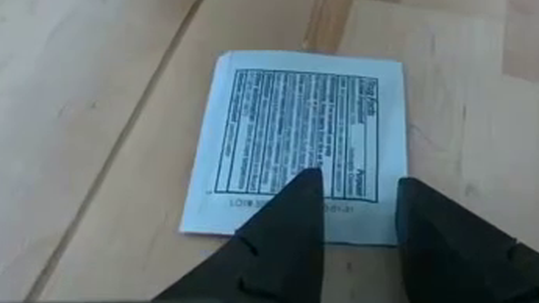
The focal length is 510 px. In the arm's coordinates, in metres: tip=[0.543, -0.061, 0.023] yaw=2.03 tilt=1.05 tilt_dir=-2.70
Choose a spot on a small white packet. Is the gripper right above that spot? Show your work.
Small white packet: pixel (302, 130)
Where the gripper would land: (359, 206)
Error right in the picture: about -0.014 m
Error up in the picture: about 0.020 m
Picture right, in the arm's axes = (cos(yaw), sin(yaw)) = (cos(2.03), sin(2.03)) = (-0.443, 0.896)
Picture up, in the arm's axes = (-sin(yaw), cos(yaw)) = (-0.896, -0.443)
Move = error right * picture right + error up * picture up = -0.014 * (-0.443, 0.896) + 0.020 * (-0.896, -0.443) = (-0.012, -0.021) m
Goal = tip + move = (0.543, -0.061) + (-0.012, -0.021) = (0.531, -0.082) m
Length of the move = sqrt((-0.012)^2 + (-0.021)^2) = 0.024 m
Lined up (within 0.02 m)? 0.024 >= 0.02, so no
